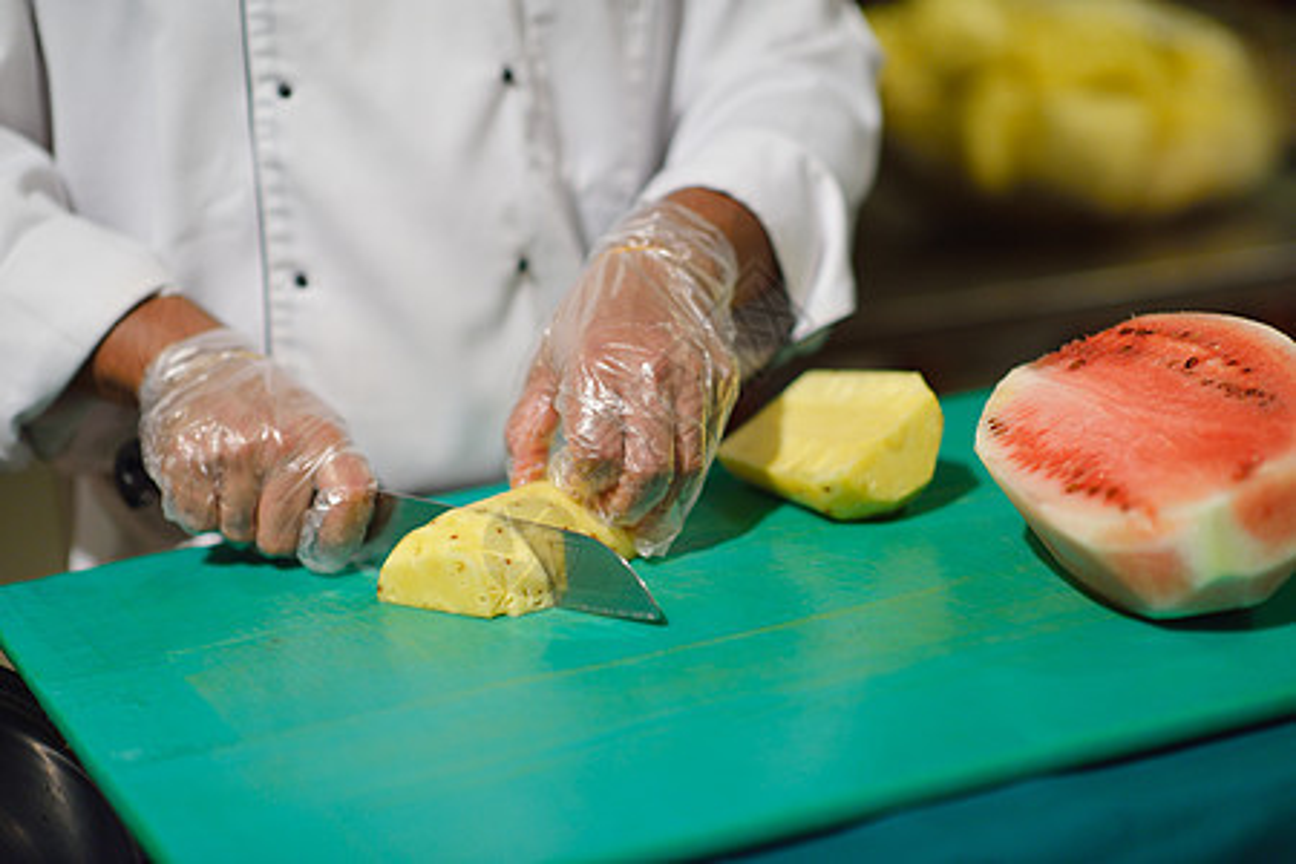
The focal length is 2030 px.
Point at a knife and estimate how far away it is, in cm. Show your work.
Location: (407, 514)
Edges: (119, 462), (655, 600)
Span in pixels = √((655 − 119)² + (600 − 462)²) = 553 px
Real span ≈ 28.2 cm
Depth = focal length × real span ÷ span in pixels = 2030 × 28.2 ÷ 553 = 103.5 cm
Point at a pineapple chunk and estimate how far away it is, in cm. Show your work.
Location: (491, 554)
Edges: (378, 586), (626, 531)
Span in pixels = √((626 − 378)² + (586 − 531)²) = 254 px
Real span ≈ 13.0 cm
Depth = focal length × real span ÷ span in pixels = 2030 × 13.0 ÷ 254 = 103.9 cm
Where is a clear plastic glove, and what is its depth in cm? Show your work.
Location: (635, 375)
Edges: (600, 514), (681, 205)
Span in pixels = √((681 − 600)² + (514 − 205)²) = 319 px
Real span ≈ 17.5 cm
Depth = focal length × real span ÷ span in pixels = 2030 × 17.5 ÷ 319 = 111.4 cm
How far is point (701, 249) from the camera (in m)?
1.21
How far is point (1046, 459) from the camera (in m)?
1.04
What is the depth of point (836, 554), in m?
1.10
